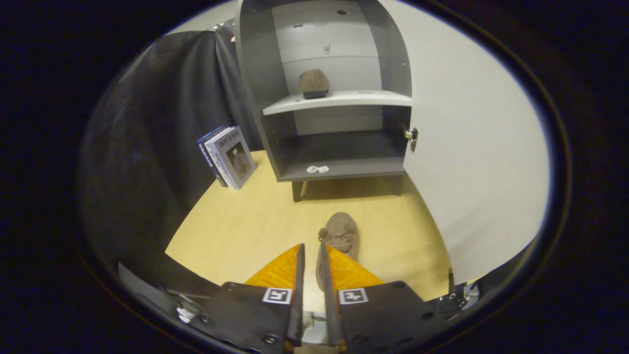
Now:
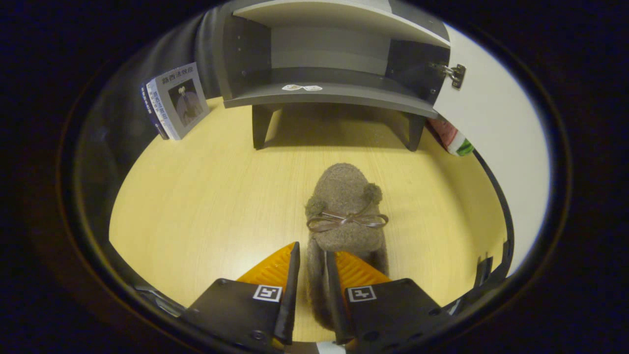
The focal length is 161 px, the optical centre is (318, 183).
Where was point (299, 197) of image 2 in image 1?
[320, 230]
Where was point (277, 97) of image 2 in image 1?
[305, 177]
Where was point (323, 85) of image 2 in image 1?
[329, 165]
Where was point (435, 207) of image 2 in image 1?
[409, 234]
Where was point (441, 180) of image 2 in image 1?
[420, 214]
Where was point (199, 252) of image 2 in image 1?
[258, 259]
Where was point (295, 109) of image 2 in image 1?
hidden
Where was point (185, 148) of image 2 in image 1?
[244, 196]
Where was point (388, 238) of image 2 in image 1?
[370, 253]
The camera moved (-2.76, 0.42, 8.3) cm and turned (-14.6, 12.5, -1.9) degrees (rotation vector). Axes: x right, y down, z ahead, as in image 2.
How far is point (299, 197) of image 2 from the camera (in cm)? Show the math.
Same point in image 1: (320, 230)
Lens distortion: too large to triangulate
Depth by eye ≈ 10.3 cm
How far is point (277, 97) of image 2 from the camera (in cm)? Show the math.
Same point in image 1: (305, 177)
Lens distortion: too large to triangulate
Depth by eye ≈ 7.7 cm
